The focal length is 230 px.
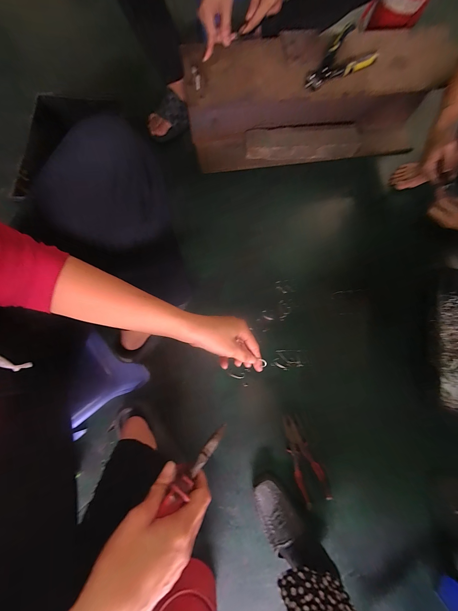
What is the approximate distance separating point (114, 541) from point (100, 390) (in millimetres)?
310

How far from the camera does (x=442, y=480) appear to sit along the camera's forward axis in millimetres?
535

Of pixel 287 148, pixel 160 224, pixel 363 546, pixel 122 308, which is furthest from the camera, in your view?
pixel 287 148

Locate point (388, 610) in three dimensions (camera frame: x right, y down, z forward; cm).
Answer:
(36.0, 68.8, 52.8)

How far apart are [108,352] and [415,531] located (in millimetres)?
790

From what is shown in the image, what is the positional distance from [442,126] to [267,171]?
42.2 cm

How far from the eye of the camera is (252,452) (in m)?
0.557

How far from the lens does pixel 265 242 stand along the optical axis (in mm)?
704

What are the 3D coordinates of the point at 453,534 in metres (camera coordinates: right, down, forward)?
(0.488, 0.498, 0.509)

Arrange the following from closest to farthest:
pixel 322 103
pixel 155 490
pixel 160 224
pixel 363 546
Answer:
pixel 155 490, pixel 160 224, pixel 363 546, pixel 322 103

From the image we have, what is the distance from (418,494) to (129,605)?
0.672m

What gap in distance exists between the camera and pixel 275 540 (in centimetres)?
49.3

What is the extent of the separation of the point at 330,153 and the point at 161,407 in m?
0.889

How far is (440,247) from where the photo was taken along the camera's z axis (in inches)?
26.69

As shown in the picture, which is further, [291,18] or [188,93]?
[291,18]

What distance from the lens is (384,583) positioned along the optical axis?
0.512 meters

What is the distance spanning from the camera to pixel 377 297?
0.615 meters

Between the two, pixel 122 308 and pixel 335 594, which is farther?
pixel 335 594

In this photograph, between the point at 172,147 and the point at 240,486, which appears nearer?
the point at 240,486

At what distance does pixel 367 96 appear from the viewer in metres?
0.595

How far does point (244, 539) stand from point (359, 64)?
1.152 m

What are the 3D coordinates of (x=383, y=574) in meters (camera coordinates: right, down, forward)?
(0.344, 0.597, 0.519)

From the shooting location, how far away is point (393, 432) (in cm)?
57.8
